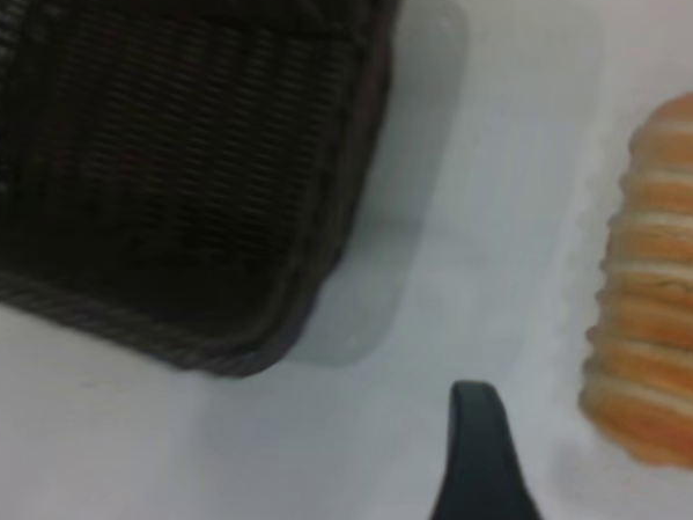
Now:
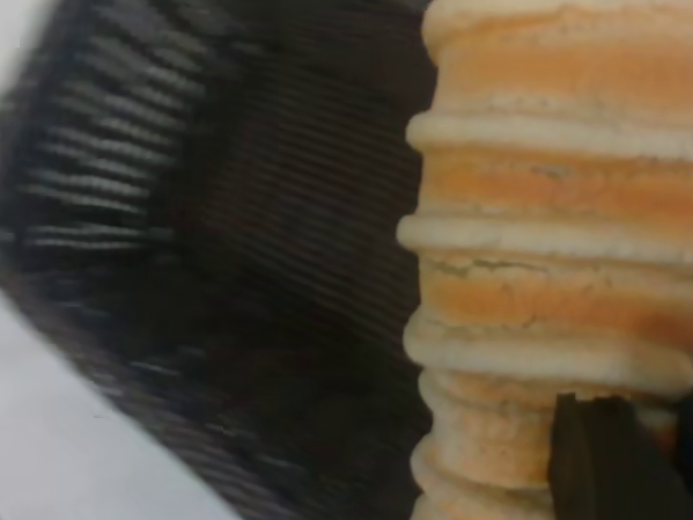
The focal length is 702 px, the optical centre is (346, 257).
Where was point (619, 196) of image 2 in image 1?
out of view
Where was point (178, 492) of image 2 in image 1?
[69, 400]
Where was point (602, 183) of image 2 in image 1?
out of view
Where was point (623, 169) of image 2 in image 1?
out of view
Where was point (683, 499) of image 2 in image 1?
on the gripper
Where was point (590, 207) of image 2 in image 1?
out of view
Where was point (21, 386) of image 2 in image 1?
out of view
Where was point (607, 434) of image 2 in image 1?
on the gripper
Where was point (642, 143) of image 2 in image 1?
out of view
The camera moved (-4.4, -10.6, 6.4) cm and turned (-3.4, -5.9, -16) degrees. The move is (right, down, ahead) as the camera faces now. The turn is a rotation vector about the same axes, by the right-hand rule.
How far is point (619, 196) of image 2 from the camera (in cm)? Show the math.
In image 1: out of view, so can't triangulate
Estimated depth ≈ 11.6 cm
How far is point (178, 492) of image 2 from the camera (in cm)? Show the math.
In image 1: (69, 400)
Lens distortion: small
Corrected for the turn = (69, 400) rotated by (3.4, 5.9, 16) degrees = (129, 285)
Disparity in y = 285 − 492 = -207 px
Pixels from centre = 285 − 257 = 28 px
Depth = (focal length × move down − pixels from centre × move ahead) / disparity = (702 × (-10.6) − 28 × 6.4) / (-207) = (-7441.2 − 179.2) / (-207) = -7620.4 / (-207) = 36.8 cm
